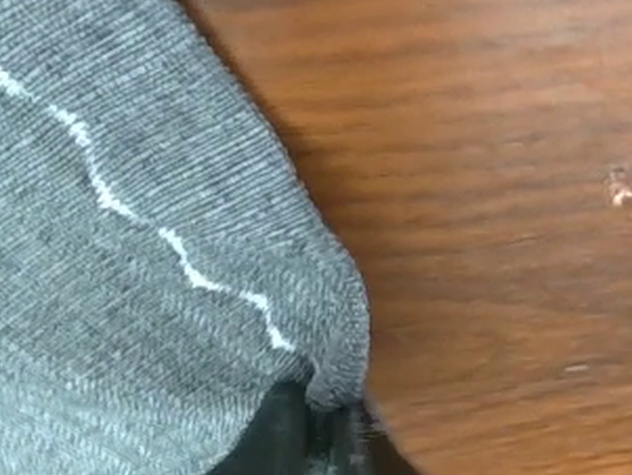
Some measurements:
The picture puts the spot at pixel <420, 396> at a depth of 150mm.
The spot at pixel <19, 154> is at a depth of 118mm.
A string stretched from the spot at pixel <28, 457> to the spot at pixel <114, 38> would measure 90mm.
Comparing the spot at pixel <114, 38> and the spot at pixel <586, 410>, the more distant object is the spot at pixel <586, 410>.
Measured from the camera, the spot at pixel <28, 457> is 158mm away.
From the lens, the spot at pixel <38, 459> is about 159mm away.
The spot at pixel <17, 364> lies at roughly 142mm from the camera.
Straight-line distance, the spot at pixel <17, 364> to the spot at pixel <586, 410>: 104mm.
